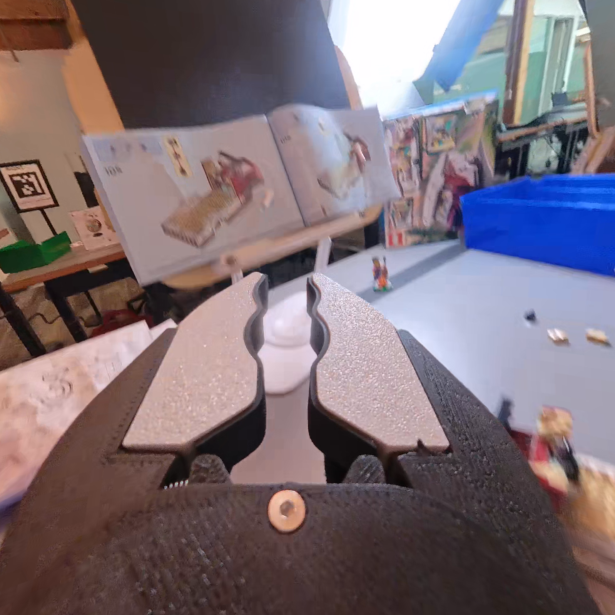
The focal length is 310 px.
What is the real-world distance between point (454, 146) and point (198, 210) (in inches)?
22.30

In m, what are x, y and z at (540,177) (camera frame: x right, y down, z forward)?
(2.746, -1.553, 3.824)

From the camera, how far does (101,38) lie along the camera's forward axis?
25.7 cm

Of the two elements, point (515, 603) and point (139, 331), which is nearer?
point (515, 603)

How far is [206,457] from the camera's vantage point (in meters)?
0.060

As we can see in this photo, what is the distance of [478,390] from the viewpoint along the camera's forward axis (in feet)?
1.086

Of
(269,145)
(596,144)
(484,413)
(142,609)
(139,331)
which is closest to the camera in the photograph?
(142,609)

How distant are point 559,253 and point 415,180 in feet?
0.941

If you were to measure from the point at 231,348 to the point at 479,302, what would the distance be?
0.479 metres

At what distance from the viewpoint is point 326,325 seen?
3.85 inches

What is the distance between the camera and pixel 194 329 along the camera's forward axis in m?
0.092

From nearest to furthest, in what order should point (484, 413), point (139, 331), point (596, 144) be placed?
point (484, 413) → point (139, 331) → point (596, 144)

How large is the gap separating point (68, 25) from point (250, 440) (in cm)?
703.6

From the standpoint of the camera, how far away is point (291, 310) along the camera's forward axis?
525 mm

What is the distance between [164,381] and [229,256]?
252 millimetres

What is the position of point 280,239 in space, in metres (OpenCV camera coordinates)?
(-0.031, -0.076, 0.343)

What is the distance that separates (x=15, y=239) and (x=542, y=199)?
17.470 feet

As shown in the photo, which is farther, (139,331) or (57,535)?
(139,331)

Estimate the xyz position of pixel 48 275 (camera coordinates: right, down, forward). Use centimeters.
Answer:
(-108.5, -13.4, 122.5)

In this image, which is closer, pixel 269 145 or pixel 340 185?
pixel 269 145

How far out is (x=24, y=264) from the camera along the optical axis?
4.308ft

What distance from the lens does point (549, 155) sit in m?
3.950

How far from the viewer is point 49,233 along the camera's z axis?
4.637 metres
